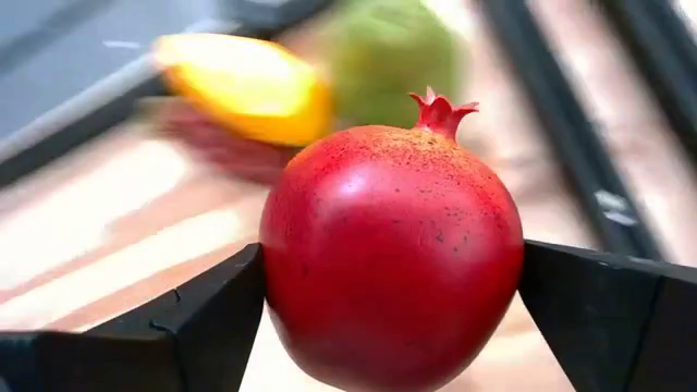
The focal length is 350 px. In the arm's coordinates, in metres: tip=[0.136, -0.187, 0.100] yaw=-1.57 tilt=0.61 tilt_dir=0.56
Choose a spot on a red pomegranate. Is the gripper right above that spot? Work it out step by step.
Red pomegranate: pixel (393, 256)
Where the gripper would land: (389, 255)
Gap right in the image ≈ 0.009 m
Gap up in the image ≈ 0.001 m
Image right, in the arm's axes = (cos(yaw), sin(yaw)) = (cos(-1.57), sin(-1.57)) = (0.001, -1.000)
Image up, in the arm's axes = (-sin(yaw), cos(yaw)) = (1.000, 0.001)
Move = gap right * image right + gap up * image up = 0.009 * (0.001, -1.000) + 0.001 * (1.000, 0.001) = (0.001, -0.009) m
Target = tip + move = (0.136, -0.187) + (0.001, -0.009) = (0.137, -0.196) m
Length of the move = sqrt(0.001^2 + (-0.009)^2) = 0.009 m
Lined up (within 0.02 m)? 0.009 < 0.02, so yes
